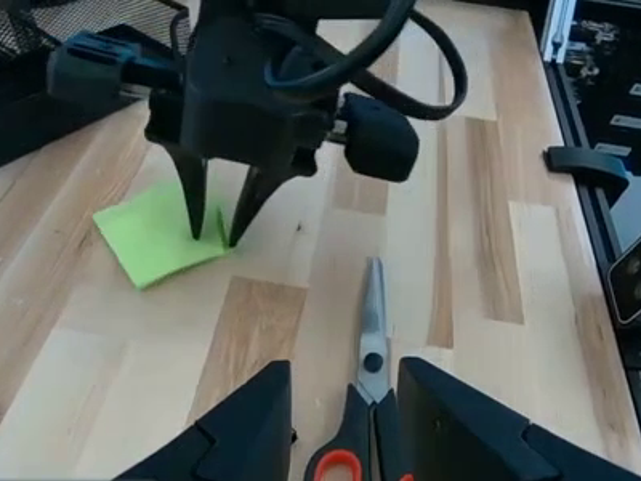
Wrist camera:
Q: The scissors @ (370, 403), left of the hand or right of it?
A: right
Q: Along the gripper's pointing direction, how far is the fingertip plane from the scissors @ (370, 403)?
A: 13.8 cm
